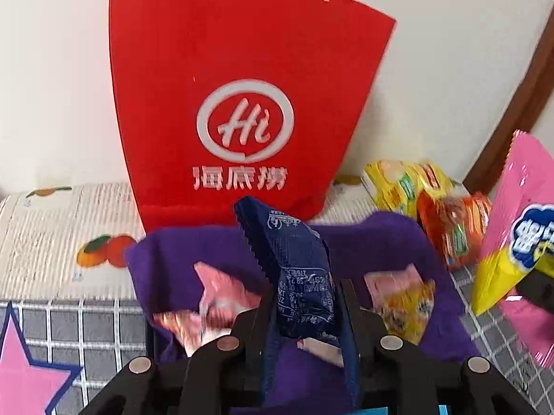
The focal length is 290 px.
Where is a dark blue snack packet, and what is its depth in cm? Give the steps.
Location: (290, 251)
Edges: (267, 276), (327, 254)
Apparent size = √((327 - 267)² + (276 - 254)²) = 64 px
True size ≈ 2.3 cm
Distance = focal length · true size / apparent size = 290 · 2.3 / 64 = 10.4 cm
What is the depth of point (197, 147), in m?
0.242
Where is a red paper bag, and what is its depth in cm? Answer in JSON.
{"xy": [242, 83], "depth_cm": 20.6}
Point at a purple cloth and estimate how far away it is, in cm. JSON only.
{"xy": [308, 392], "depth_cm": 23.7}
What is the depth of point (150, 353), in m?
0.200
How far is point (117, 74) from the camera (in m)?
0.164
